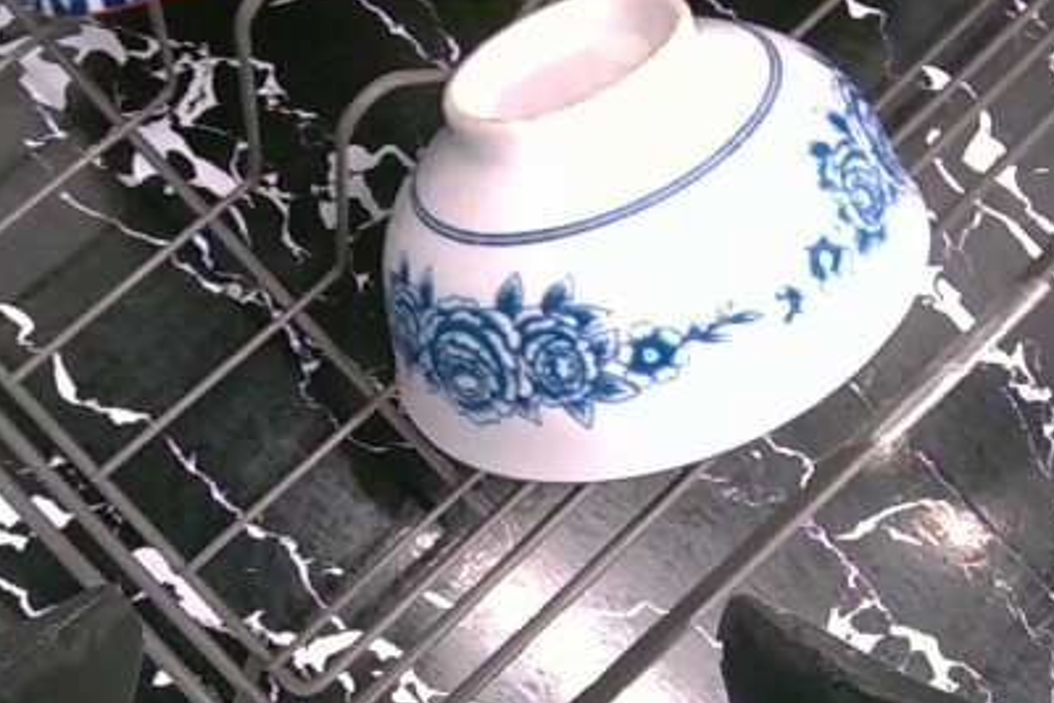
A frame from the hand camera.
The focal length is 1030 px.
Width across the flowered bowl near (x=657, y=238), please.
10.1 centimetres

Along the viewing direction, how far away is the flowered bowl near (x=657, y=238)?
17.4 centimetres

